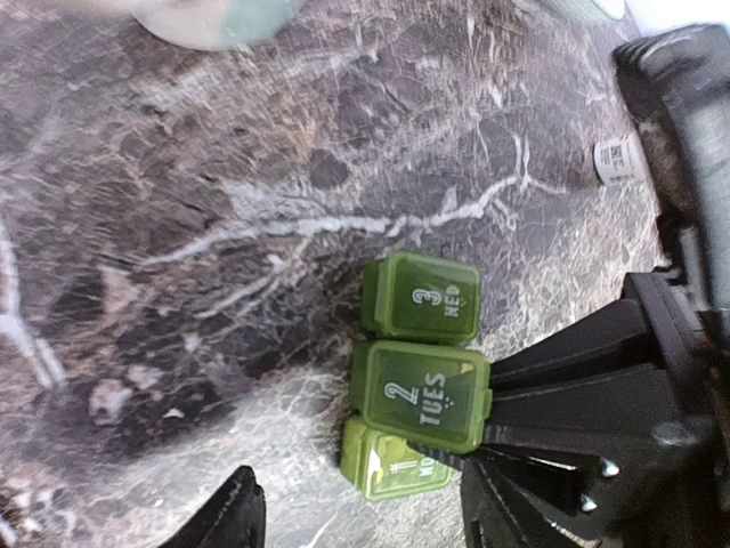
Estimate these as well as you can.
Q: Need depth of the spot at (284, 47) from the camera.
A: Roughly 135 mm from the viewpoint.
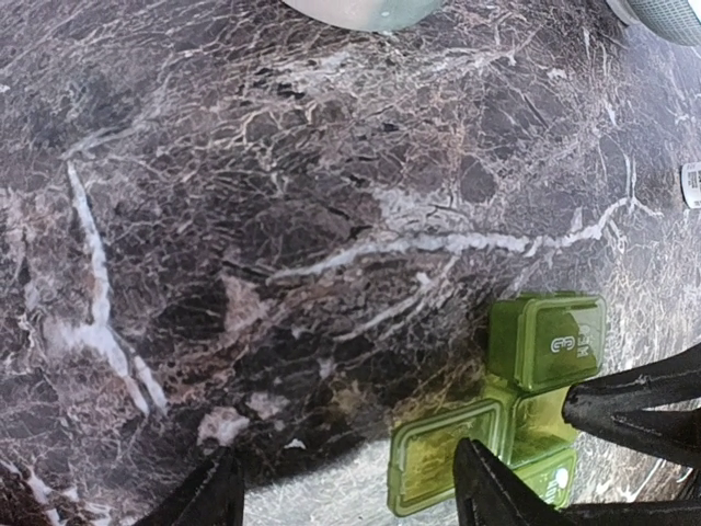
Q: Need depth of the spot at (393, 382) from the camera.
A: Roughly 112 mm from the viewpoint.
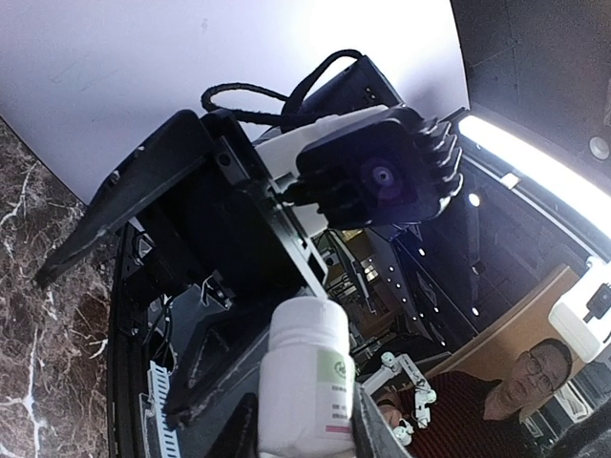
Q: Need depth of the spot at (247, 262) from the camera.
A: Roughly 156 mm from the viewpoint.
